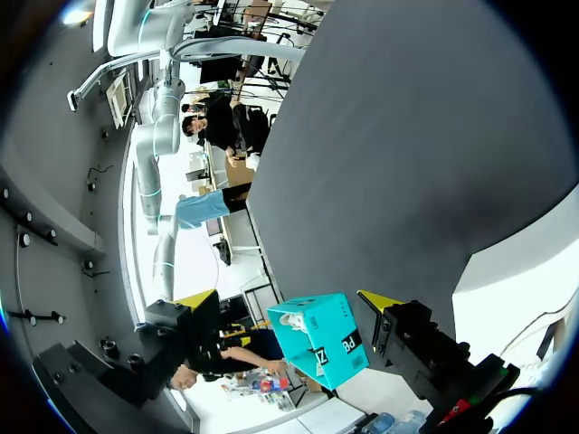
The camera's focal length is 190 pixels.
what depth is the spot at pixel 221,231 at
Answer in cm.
313.1 centimeters
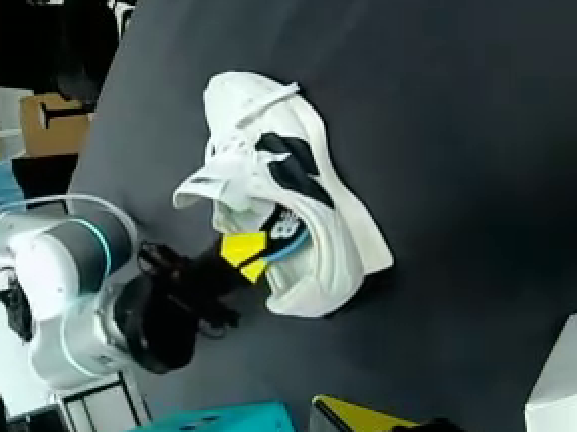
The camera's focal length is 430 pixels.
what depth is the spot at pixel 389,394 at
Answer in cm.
41.5 centimeters
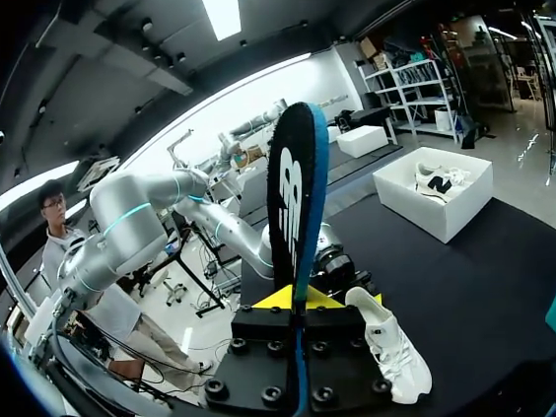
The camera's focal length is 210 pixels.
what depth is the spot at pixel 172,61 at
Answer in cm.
254.3 centimeters
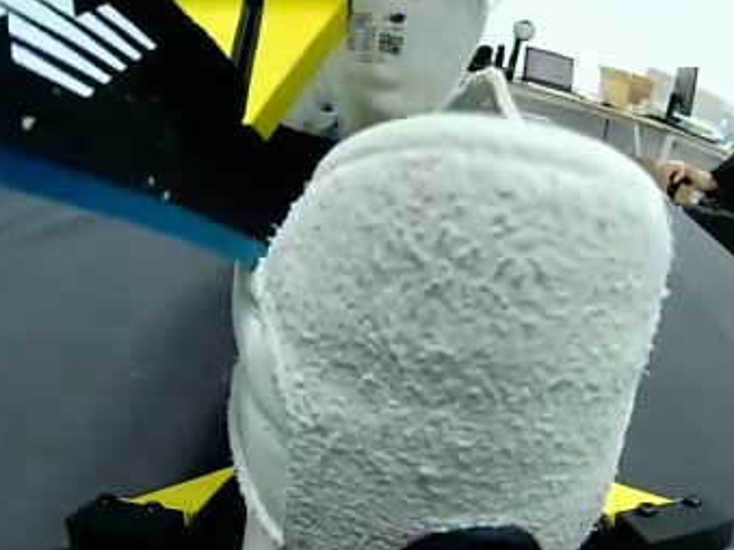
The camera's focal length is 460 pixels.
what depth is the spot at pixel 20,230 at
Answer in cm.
25.2 centimeters
